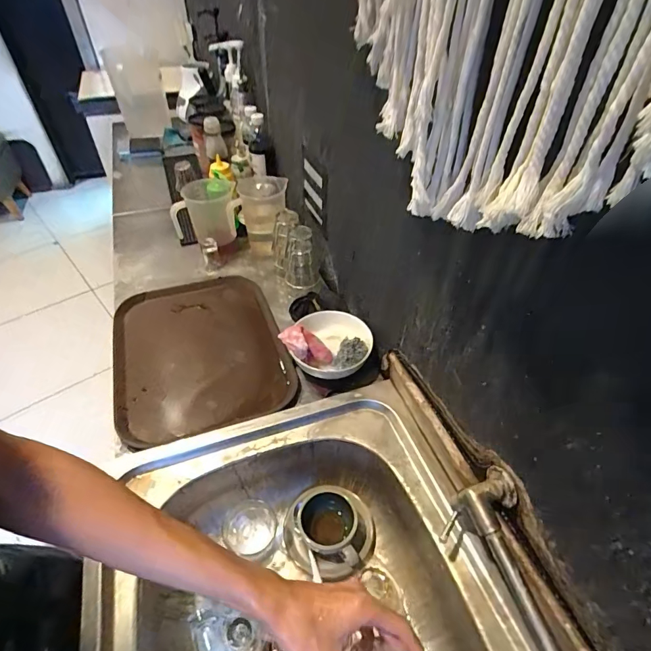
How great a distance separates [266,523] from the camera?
0.625 meters

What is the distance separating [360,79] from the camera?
1.579 ft

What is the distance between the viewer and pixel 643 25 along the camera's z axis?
0.181 meters

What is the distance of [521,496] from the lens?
43.2 centimetres

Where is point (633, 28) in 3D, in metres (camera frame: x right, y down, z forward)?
(0.139, -0.133, 0.188)

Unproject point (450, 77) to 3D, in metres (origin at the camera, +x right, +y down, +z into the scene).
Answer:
(0.088, -0.174, 0.294)

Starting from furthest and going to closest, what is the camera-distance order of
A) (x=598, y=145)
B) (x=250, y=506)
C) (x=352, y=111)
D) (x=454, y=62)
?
(x=250, y=506) → (x=352, y=111) → (x=454, y=62) → (x=598, y=145)

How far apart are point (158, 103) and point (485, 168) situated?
1477mm

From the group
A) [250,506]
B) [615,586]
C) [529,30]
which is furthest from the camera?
[250,506]

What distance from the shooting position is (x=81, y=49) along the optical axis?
6.179 feet

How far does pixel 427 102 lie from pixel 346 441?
483 millimetres

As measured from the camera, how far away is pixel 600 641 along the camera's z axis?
14.35 inches

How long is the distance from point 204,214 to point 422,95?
771 millimetres

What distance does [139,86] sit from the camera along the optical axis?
135.7 centimetres

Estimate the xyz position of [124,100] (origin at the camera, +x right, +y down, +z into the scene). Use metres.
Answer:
(-0.683, -0.761, 1.419)

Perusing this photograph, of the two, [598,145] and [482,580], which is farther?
[482,580]

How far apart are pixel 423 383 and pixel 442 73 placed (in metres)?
0.409

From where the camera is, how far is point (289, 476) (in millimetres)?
676

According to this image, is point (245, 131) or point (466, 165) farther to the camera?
point (245, 131)

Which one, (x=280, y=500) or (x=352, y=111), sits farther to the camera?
(x=280, y=500)

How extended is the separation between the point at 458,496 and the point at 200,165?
46.81 inches

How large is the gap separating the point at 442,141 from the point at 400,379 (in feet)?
1.244

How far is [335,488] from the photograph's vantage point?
2.183ft
